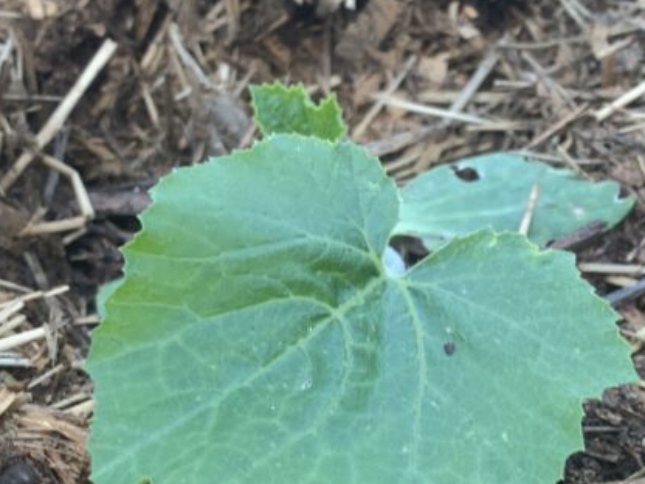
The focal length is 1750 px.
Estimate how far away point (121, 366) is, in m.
0.295
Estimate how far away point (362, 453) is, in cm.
28.7
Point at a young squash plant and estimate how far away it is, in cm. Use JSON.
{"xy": [349, 338], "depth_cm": 30.4}
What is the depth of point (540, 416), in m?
0.290
